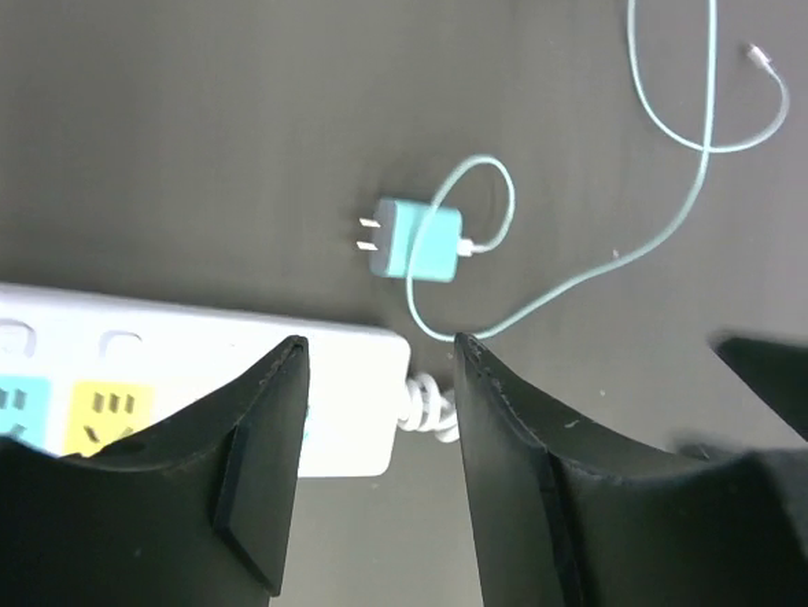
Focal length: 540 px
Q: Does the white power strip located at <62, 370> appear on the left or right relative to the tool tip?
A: I'm going with left.
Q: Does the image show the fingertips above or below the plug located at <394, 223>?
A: In the image, the fingertips are below the plug located at <394, 223>.
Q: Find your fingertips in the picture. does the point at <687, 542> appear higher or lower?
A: The point at <687, 542> is lower in the picture.
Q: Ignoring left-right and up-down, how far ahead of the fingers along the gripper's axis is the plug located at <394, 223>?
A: The plug located at <394, 223>: 12.5 cm.
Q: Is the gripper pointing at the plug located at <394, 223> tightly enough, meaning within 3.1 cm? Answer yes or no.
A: no
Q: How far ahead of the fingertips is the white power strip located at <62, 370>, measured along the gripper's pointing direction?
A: 3.1 cm or so.
